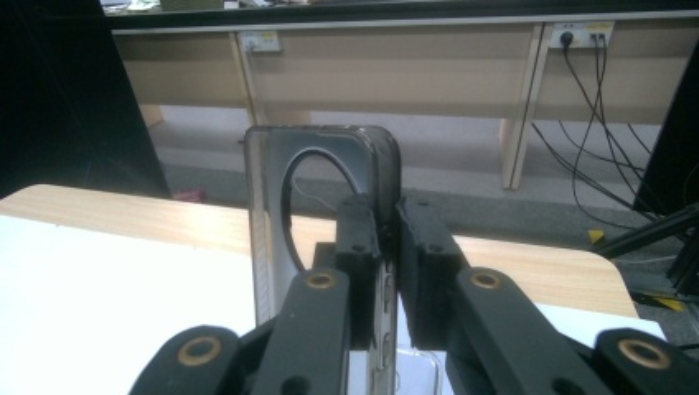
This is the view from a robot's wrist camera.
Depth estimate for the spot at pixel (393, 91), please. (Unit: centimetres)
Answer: 154.8 centimetres
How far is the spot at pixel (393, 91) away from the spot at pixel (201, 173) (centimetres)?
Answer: 111.1 centimetres
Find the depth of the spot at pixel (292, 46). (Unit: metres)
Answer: 1.541 metres
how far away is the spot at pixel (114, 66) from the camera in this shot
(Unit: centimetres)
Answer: 120.7 centimetres
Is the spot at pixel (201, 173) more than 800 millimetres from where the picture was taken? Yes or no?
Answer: yes
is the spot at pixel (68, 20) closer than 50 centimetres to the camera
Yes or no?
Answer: no
